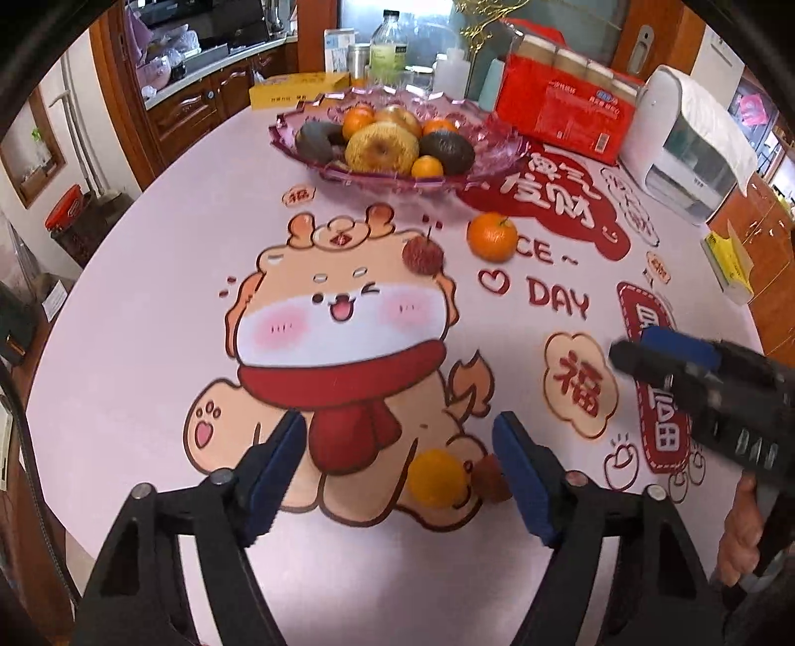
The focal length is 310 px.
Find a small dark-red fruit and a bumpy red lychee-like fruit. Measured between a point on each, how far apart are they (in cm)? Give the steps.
Small dark-red fruit: at (490, 479), depth ≈ 15.4 cm
Bumpy red lychee-like fruit: at (423, 256), depth ≈ 23.0 cm
Offset in the image plane ≈ 14.6 cm
Depth offset = 23.0 - 15.4 = 7.6 cm
Distance = sqrt(offset in the image plane^2 + depth offset^2) = sqrt(14.6^2 + 7.6^2) = 16.5 cm
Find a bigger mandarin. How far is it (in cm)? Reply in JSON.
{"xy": [491, 237], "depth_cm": 23.7}
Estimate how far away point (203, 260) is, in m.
0.241
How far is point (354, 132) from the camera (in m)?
0.266
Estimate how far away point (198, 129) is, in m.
0.967
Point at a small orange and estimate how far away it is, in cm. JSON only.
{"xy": [437, 477], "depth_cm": 15.1}
